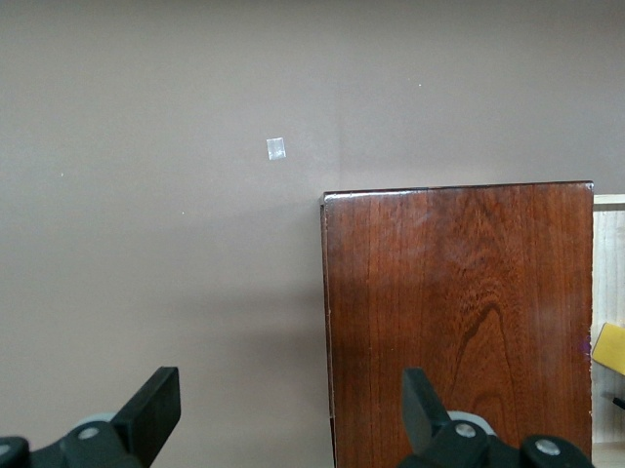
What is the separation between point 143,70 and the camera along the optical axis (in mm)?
541

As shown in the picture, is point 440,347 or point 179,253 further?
point 179,253

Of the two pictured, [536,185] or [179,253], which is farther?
[179,253]

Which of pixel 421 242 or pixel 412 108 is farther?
pixel 412 108

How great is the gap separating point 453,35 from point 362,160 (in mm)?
225

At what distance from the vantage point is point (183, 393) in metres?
0.575

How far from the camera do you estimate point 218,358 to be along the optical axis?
573mm

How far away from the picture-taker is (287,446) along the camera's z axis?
1.918 feet

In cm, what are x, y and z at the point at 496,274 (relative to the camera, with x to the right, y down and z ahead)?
(17.3, 3.5, 35.9)

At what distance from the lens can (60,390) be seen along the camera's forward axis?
57.1 cm

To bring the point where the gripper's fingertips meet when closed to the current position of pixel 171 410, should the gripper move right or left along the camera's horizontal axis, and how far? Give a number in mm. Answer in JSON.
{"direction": "left", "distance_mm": 45}

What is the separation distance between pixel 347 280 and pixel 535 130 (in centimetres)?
41.4

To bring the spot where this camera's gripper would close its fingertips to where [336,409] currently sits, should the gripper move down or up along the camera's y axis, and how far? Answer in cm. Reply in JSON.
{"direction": "down", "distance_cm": 10.3}

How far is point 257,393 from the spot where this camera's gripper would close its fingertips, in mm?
456

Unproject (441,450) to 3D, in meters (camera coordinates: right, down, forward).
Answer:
(0.033, 0.055, 0.097)

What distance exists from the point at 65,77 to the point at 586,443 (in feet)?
2.567

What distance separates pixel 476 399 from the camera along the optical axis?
36.8 centimetres

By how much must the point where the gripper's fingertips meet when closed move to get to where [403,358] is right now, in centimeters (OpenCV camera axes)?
(9.5, 5.3, 19.9)

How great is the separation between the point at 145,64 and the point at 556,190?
0.547 metres

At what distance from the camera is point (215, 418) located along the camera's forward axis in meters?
0.579

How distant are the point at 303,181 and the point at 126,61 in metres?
0.307

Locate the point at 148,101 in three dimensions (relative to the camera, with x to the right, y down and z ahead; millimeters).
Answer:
(-241, -198, 545)

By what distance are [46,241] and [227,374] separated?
1.096 ft

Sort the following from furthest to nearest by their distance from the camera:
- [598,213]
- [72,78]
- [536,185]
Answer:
[72,78]
[598,213]
[536,185]

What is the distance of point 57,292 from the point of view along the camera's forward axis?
0.561 metres

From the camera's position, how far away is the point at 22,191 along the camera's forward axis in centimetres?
54.9

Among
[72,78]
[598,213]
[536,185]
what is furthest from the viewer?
[72,78]
